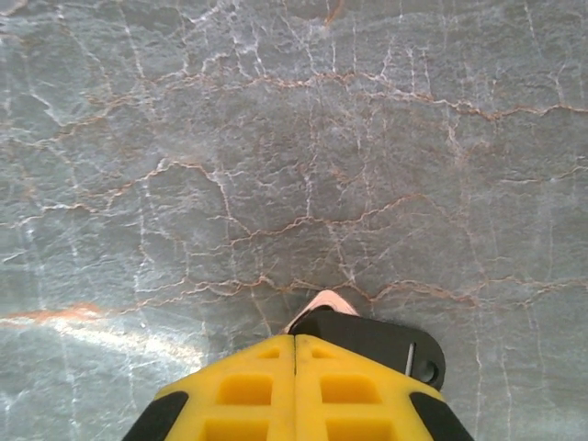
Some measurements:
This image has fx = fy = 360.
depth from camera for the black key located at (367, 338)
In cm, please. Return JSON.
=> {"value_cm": 10.2}
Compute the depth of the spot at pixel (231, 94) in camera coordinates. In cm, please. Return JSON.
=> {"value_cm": 10.2}
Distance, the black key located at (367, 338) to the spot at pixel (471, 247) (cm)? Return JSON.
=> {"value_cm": 4.1}
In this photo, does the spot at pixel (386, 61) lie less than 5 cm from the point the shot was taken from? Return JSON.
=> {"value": false}
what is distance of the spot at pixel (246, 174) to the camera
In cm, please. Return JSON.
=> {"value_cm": 10.4}
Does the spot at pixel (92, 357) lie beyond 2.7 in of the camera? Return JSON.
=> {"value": true}
